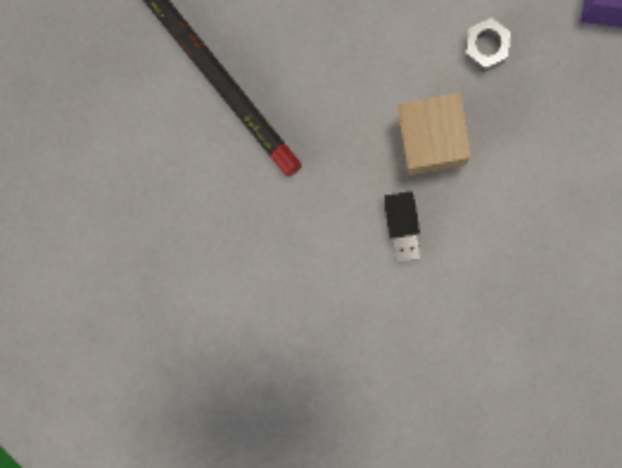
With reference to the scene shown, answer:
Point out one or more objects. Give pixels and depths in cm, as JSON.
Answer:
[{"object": "cube", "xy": [435, 134], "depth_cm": 25.1}, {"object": "nut", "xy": [497, 36], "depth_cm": 26.8}, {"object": "plug", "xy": [402, 224], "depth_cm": 27.3}, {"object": "pencil", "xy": [210, 67], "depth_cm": 29.2}]

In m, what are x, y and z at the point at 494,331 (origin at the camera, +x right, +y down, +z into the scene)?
(0.095, 0.050, 0.273)

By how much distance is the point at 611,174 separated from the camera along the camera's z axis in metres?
0.262

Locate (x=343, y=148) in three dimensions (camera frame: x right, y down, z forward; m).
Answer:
(0.018, -0.042, 0.288)

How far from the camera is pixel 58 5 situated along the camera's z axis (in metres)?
0.317

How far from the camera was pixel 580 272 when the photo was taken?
0.264 m

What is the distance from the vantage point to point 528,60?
27.0 centimetres

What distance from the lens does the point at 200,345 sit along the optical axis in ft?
0.996

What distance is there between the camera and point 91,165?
314 millimetres

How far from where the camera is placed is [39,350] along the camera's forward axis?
32.1 centimetres

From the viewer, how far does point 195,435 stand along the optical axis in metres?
0.305
